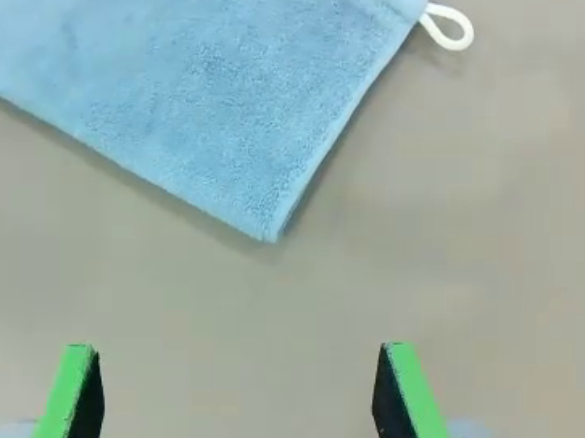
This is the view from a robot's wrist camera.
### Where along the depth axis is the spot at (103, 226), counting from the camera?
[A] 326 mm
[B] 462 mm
[A] 326 mm

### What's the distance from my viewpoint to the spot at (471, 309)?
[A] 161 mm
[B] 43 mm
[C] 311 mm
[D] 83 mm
[C] 311 mm

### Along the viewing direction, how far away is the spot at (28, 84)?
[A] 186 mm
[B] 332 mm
[B] 332 mm

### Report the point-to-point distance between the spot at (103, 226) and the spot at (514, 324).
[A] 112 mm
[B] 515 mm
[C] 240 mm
[C] 240 mm

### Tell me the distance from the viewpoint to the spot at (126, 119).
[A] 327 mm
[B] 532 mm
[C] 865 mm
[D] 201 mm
[A] 327 mm

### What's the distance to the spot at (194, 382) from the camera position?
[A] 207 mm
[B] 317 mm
[B] 317 mm

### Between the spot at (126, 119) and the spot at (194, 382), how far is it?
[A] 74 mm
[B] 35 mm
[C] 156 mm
[C] 156 mm

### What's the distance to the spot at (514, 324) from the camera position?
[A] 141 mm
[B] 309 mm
[B] 309 mm

